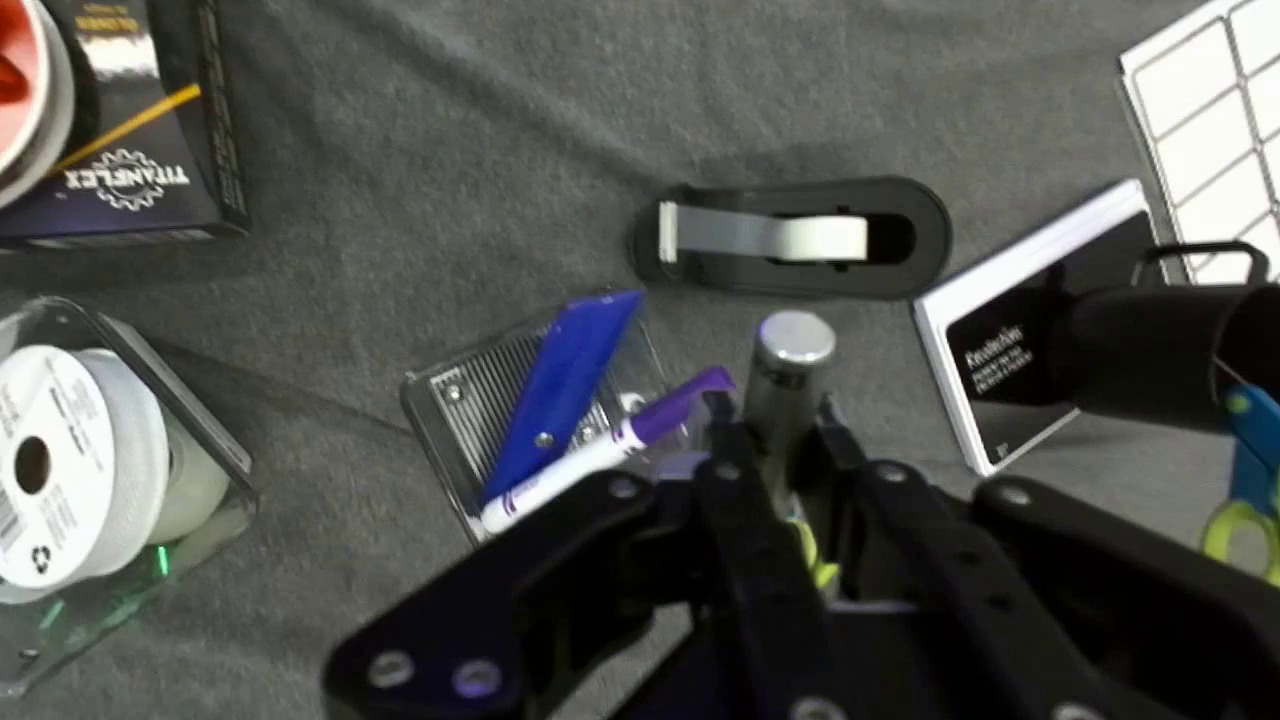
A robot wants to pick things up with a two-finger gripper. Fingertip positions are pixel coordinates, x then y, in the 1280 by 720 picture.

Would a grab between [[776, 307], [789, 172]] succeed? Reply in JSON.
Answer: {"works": true}

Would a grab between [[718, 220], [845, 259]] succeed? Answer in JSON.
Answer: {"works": false, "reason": "too_narrow"}

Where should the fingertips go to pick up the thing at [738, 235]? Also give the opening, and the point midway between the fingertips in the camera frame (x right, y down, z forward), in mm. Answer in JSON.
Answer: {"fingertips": [[781, 316], [787, 164]], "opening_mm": 76, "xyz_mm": [73, -62, 372]}

